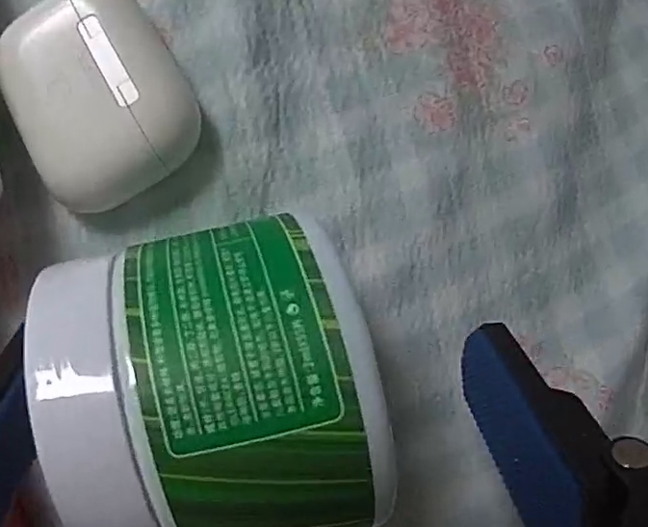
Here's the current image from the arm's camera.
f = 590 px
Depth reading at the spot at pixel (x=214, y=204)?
Roughly 14.7 cm.
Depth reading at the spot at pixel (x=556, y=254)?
Roughly 16.2 cm.
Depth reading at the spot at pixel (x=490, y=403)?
Roughly 10.6 cm.
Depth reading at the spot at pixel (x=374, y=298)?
Roughly 15.4 cm.
